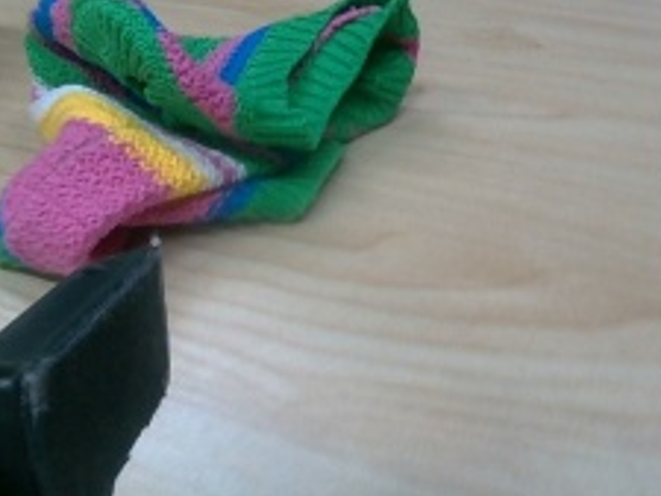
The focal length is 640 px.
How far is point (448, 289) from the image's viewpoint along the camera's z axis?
20.1 centimetres

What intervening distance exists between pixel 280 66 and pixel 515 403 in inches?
5.62

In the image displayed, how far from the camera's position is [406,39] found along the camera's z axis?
26.0cm

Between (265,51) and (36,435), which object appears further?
(265,51)

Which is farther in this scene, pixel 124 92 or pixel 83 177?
pixel 124 92

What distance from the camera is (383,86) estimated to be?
0.863ft

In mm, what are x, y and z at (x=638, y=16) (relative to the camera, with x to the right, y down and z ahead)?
(173, -130, 350)

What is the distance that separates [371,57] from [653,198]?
4.86 inches

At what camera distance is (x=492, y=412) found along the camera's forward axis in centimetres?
16.9

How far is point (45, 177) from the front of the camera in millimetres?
190

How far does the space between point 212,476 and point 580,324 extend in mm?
114

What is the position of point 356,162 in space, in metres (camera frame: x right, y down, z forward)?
(0.011, -0.033, 0.250)

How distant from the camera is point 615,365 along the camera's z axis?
0.179 m

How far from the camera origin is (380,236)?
8.65 inches

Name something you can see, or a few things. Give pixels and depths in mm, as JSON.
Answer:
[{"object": "striped cloth", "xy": [198, 101], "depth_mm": 205}]

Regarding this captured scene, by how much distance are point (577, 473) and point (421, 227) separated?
97 mm

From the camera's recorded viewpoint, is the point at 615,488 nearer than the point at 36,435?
No

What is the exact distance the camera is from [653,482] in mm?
153
